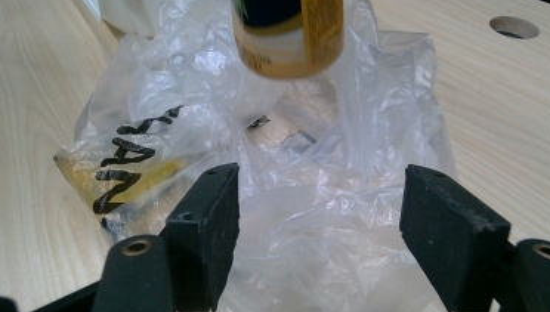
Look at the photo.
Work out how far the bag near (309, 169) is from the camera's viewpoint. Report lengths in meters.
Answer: 0.214 meters.
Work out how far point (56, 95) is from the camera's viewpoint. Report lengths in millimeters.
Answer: 299 millimeters.
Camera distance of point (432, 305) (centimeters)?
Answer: 16.3 centimeters.
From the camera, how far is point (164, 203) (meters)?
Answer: 0.180 meters.
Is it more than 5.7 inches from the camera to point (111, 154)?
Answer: Yes.
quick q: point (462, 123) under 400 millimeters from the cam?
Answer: Yes.
